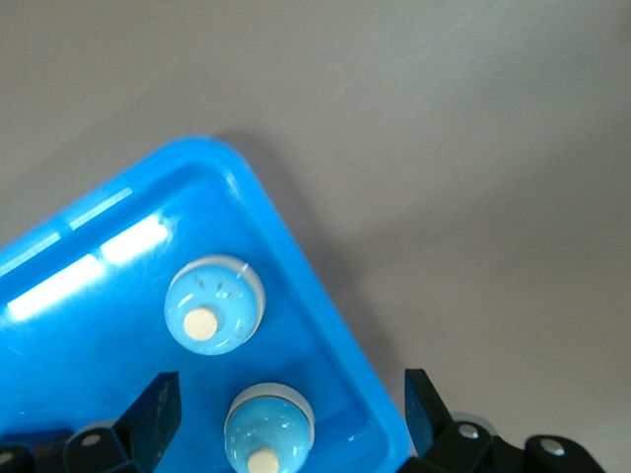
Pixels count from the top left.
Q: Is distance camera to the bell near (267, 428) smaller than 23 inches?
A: yes
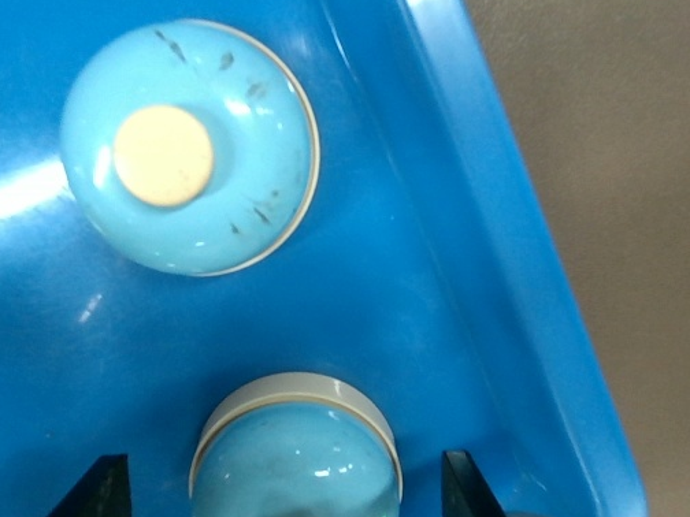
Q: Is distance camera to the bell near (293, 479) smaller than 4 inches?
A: no
